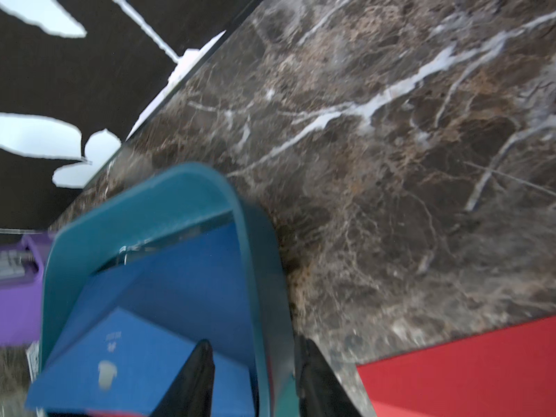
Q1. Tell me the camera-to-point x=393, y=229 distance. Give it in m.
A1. 0.151

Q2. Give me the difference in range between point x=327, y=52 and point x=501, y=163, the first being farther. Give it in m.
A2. 0.050

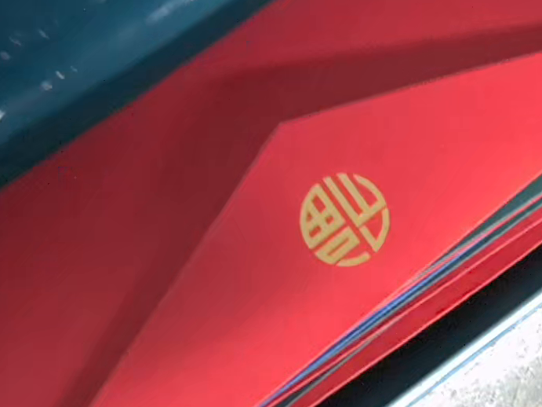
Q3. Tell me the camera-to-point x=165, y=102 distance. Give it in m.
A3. 0.201

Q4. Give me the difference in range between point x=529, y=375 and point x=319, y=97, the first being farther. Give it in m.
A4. 0.051

